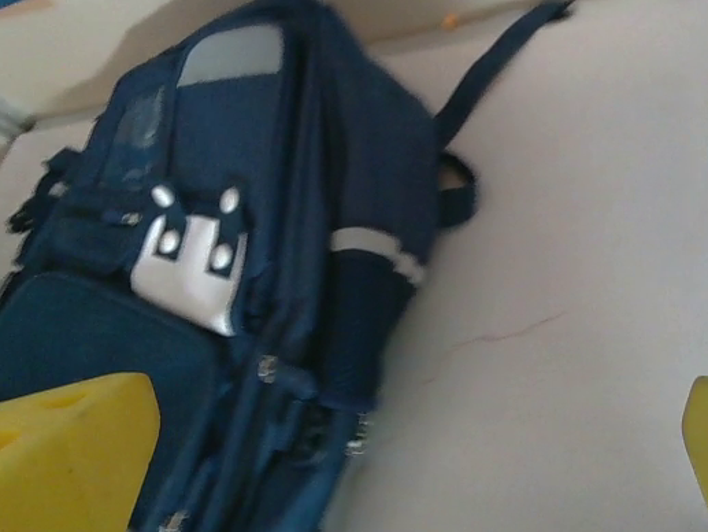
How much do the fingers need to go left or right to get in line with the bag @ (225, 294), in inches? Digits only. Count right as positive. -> -4.3
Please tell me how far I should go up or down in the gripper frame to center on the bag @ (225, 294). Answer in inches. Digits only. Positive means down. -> 4.1
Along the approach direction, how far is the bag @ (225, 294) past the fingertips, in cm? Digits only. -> 17.9
